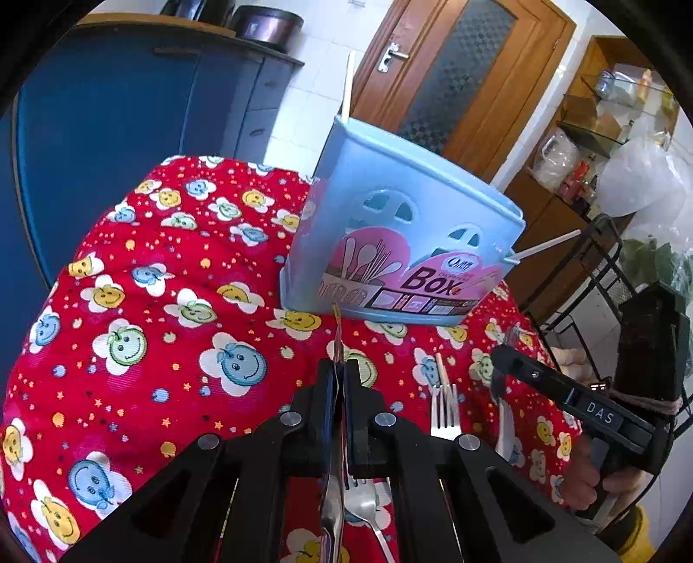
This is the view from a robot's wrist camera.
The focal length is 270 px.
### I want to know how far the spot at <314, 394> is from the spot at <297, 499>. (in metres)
~0.074 m

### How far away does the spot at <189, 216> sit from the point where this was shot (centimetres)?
~23.5 cm

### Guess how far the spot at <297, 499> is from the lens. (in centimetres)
~11.1 cm

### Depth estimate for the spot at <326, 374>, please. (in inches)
~4.1 in

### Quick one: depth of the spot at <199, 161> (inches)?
~12.1 in

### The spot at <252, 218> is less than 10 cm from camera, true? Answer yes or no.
No

